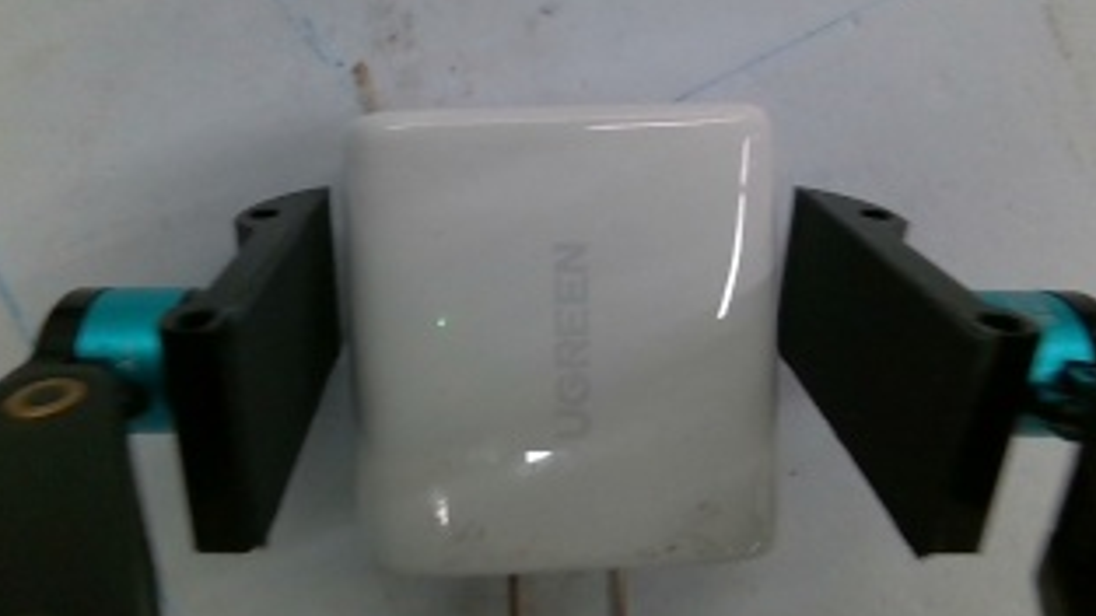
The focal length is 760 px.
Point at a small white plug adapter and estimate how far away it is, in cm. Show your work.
Location: (562, 260)
Edges: (557, 111), (572, 569)
Size in pixels = √((572 − 557)² + (569 − 111)²) = 458 px
True size ≈ 4.8 cm
Distance from the camera = focal length × true size ÷ size in pixels = 760 × 4.8 ÷ 458 = 8.0 cm
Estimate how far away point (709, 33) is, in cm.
10.5
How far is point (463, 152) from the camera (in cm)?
7.9
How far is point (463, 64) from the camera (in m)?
0.10
